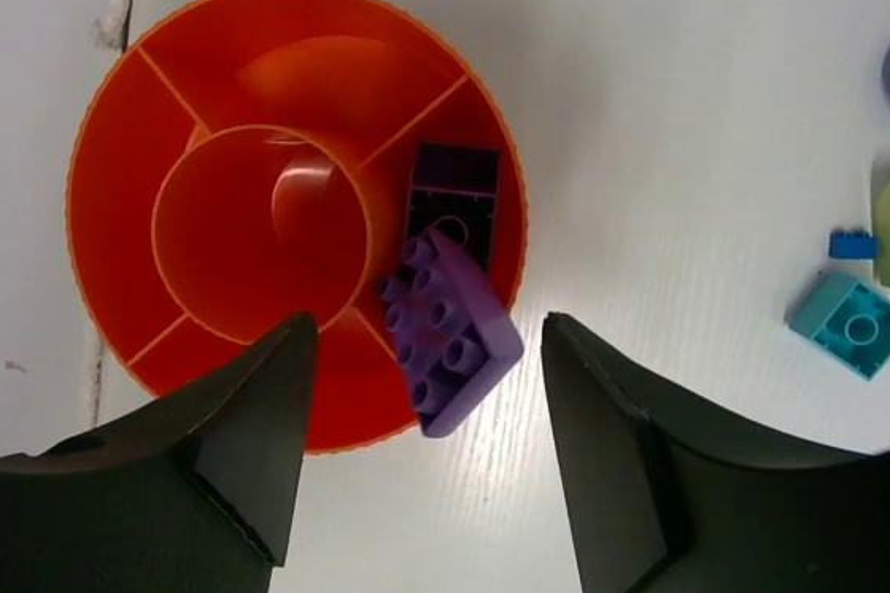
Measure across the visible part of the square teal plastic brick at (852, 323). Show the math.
Physical span ≈ 3.1 cm
Opposite edges: (832, 354), (874, 291)
Apparent span = √((874 − 832)² + (354 − 291)²) = 76 px
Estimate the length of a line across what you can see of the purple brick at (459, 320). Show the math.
Physical span ≈ 3.3 cm
Opposite edges: (398, 351), (498, 301)
Apparent span = √((498 − 398)² + (351 − 301)²) = 112 px
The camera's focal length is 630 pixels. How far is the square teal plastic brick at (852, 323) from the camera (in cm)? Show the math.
Distance from the camera = focal length × physical span ÷ apparent span = 630 × 3.1 ÷ 76 = 25.7 cm
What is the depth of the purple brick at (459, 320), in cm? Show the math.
Distance from the camera = focal length × physical span ÷ apparent span = 630 × 3.3 ÷ 112 = 18.6 cm
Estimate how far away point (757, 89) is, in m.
0.266
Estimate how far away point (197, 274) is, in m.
0.187
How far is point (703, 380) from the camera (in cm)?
28.3
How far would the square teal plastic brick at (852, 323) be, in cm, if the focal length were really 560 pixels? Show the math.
Distance from the camera = focal length × physical span ÷ apparent span = 560 × 3.1 ÷ 76 = 22.8 cm
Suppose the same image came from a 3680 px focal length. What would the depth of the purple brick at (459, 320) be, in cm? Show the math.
Distance from the camera = focal length × physical span ÷ apparent span = 3680 × 3.3 ÷ 112 = 108.4 cm
